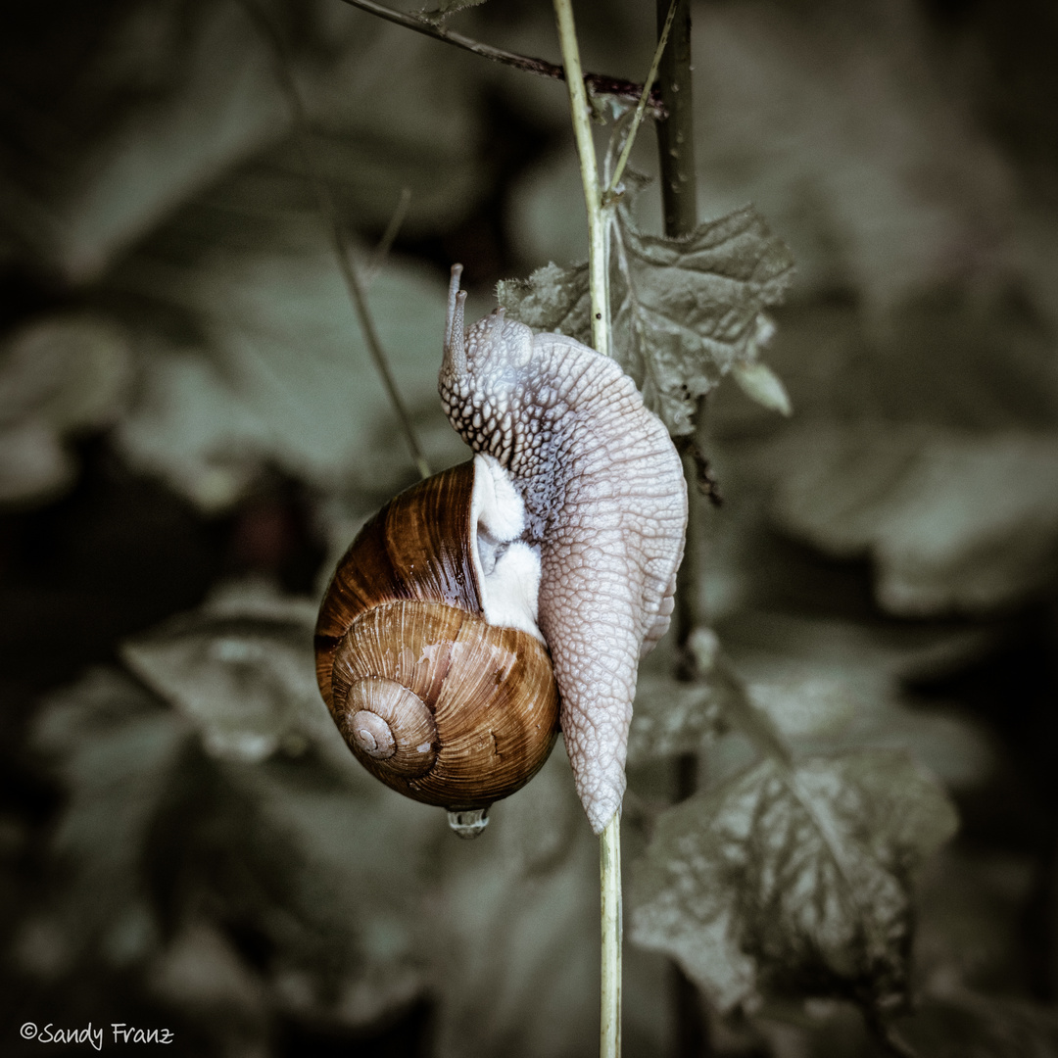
### Quick check: the vine leaf at pixel <793, 877> wider than 5 centimetres?
No.

### Given the plant stem at pixel <599, 341> and the vine leaf at pixel <793, 877>, return the one closer to the camera.
Of the plant stem at pixel <599, 341> and the vine leaf at pixel <793, 877>, nearest the camera position is the plant stem.

### Judging by the image, how wide do you think the snail at pixel <545, 556> is?
Side to side, the width of the snail at pixel <545, 556> is about 3.6 centimetres.

